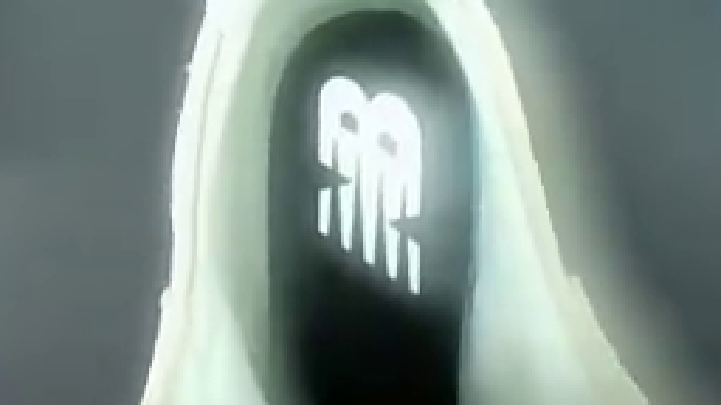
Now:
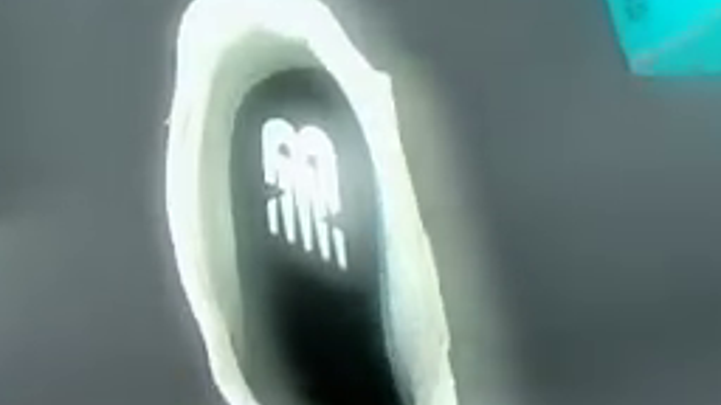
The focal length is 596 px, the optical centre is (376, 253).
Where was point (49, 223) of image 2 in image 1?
[28, 185]
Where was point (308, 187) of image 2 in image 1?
[378, 175]
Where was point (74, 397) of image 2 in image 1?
[43, 404]
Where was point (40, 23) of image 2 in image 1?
out of view
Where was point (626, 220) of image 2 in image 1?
out of view
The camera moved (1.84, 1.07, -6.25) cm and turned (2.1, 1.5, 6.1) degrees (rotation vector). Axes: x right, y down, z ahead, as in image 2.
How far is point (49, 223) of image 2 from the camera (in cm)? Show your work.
Same point in image 1: (28, 185)
Lens distortion: too large to triangulate
Depth ≈ 26.4 cm
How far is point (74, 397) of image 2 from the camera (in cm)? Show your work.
Same point in image 1: (43, 404)
Lens distortion: too large to triangulate
Depth ≈ 26.4 cm
